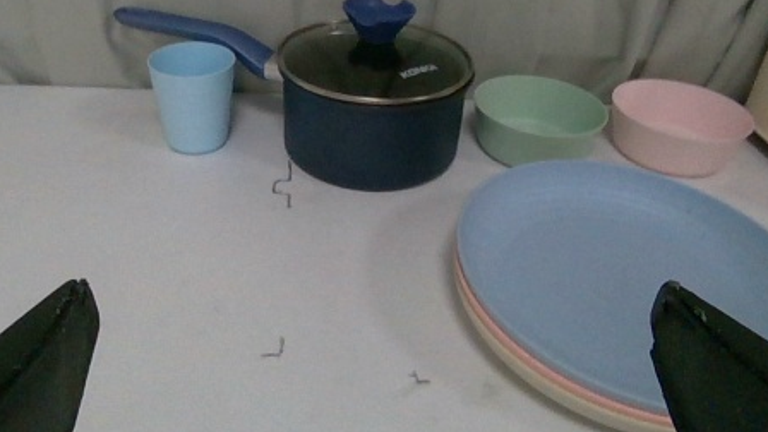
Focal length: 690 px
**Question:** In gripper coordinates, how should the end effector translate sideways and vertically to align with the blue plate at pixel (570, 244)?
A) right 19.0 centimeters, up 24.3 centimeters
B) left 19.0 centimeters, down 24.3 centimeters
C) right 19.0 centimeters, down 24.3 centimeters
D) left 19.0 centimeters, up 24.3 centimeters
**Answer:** C

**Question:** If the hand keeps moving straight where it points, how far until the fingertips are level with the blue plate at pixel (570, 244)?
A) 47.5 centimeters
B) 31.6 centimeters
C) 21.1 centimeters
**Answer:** B

